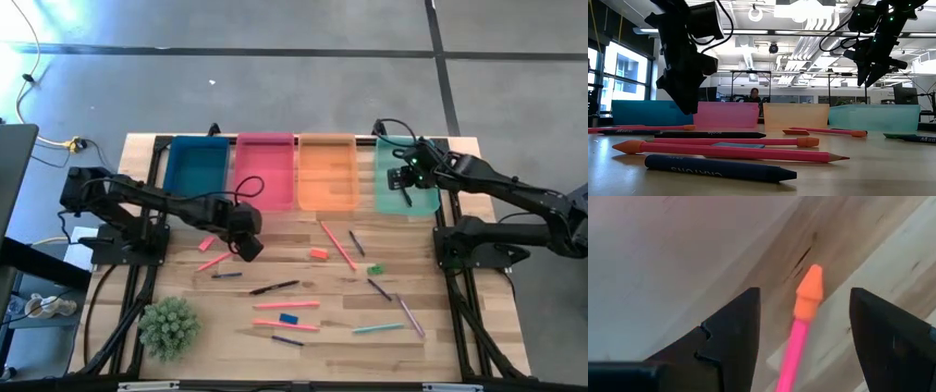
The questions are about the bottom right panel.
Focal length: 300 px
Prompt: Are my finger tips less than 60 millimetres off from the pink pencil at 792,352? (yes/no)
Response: Yes

